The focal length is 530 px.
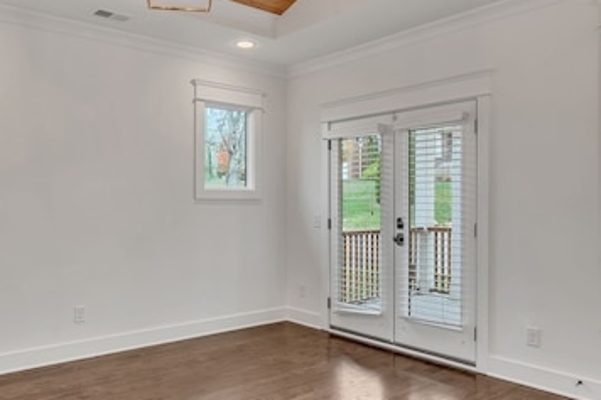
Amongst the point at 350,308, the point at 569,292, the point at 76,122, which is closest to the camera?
the point at 569,292

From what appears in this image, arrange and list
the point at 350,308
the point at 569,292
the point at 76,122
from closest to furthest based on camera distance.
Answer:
the point at 569,292, the point at 76,122, the point at 350,308

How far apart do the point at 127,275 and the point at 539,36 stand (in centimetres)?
371

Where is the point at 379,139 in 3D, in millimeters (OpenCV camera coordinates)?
(692, -543, 4787)

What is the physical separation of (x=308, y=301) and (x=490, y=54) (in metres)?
2.92

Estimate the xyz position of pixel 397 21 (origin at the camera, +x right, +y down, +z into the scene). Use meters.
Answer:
(0.77, -1.44, 4.31)

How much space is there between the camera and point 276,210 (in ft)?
18.5

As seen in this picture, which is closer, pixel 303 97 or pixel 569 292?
pixel 569 292

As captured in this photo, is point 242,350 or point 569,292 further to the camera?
point 242,350

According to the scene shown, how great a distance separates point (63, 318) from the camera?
164 inches

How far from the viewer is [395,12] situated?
4117mm

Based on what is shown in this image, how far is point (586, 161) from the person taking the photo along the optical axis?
352 cm

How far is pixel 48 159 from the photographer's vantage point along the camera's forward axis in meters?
4.10

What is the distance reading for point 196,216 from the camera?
197 inches

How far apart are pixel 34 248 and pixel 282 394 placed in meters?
2.22

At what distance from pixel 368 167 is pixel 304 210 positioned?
96 centimetres

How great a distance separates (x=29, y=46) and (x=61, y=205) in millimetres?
1255

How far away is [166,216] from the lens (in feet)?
15.7

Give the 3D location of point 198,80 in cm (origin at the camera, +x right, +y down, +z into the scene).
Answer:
(-98, -114, 500)

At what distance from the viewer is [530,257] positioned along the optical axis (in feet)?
12.4

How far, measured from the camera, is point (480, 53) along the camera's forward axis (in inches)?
161

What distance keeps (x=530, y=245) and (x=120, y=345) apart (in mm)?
3354

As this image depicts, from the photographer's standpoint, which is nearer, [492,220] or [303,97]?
[492,220]
